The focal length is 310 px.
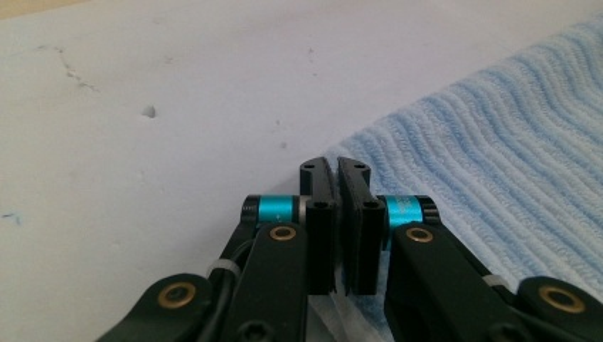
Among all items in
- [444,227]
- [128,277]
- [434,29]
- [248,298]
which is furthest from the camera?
[434,29]

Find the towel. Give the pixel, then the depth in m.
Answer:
(491, 143), 0.124 m

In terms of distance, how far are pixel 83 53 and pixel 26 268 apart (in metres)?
0.104

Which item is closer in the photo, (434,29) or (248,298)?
(248,298)

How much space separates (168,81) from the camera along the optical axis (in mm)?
145

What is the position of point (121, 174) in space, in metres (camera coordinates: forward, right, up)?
(0.118, -0.069, -0.001)

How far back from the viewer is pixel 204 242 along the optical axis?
0.351 feet

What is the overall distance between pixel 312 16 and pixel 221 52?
0.061 metres

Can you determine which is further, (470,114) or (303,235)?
(470,114)

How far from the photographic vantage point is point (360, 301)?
0.274 ft

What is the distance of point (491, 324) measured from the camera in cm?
4.8

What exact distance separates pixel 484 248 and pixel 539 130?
76mm

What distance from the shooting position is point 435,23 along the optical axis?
0.621 feet

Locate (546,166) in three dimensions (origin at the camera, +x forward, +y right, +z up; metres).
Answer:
(0.121, 0.097, 0.002)

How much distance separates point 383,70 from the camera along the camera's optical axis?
0.531 ft

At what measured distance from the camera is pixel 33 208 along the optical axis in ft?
0.353

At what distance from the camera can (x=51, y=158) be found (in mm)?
119

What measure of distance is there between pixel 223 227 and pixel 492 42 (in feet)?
0.619
